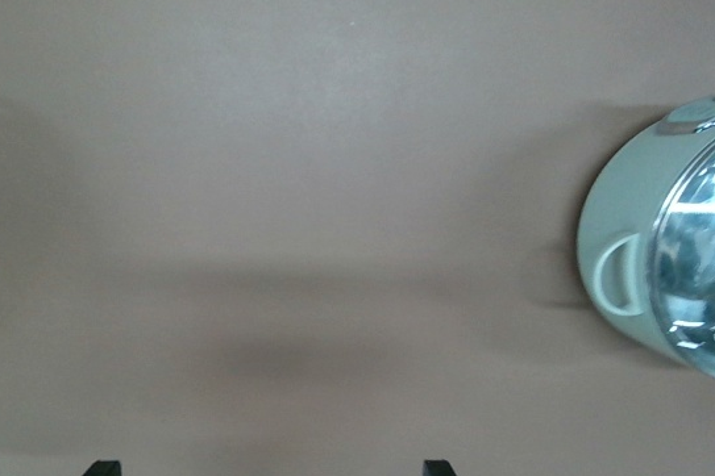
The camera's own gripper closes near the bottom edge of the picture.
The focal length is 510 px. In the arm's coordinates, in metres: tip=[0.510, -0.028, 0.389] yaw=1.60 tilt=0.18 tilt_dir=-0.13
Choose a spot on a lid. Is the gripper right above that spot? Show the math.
Lid: at (686, 257)
Spot straight below the gripper: (305, 240)
Error right in the image ≈ 0.316 m
Error up in the image ≈ 0.004 m
Image right, in the arm's axes = (cos(yaw), sin(yaw)) = (cos(1.60), sin(1.60)) = (-0.029, 1.000)
Image up, in the arm's axes = (-sin(yaw), cos(yaw)) = (-1.000, -0.029)
Move = error right * image right + error up * image up = 0.316 * (-0.029, 1.000) + 0.004 * (-1.000, -0.029) = (-0.013, 0.316) m
Goal = tip + move = (0.510, -0.028) + (-0.013, 0.316) = (0.497, 0.288) m
Distance to move = sqrt((-0.013)^2 + 0.316^2) = 0.316 m
Lined up (within 0.02 m)? 0.316 >= 0.02, so no
